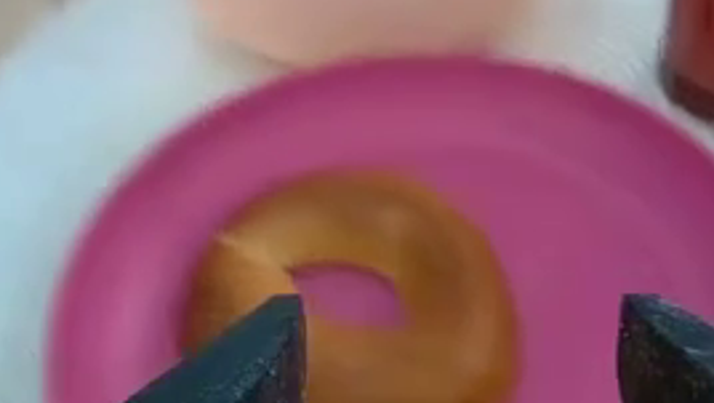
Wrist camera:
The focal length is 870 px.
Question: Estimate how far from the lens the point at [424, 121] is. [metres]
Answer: It's about 0.296 metres away.

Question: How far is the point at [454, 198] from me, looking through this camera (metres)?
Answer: The depth is 0.278 metres.

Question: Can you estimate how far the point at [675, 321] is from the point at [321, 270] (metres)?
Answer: Straight line: 0.175 metres.

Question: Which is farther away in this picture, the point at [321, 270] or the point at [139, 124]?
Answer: That would be the point at [139, 124].

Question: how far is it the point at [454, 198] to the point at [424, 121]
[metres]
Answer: Roughly 0.033 metres.

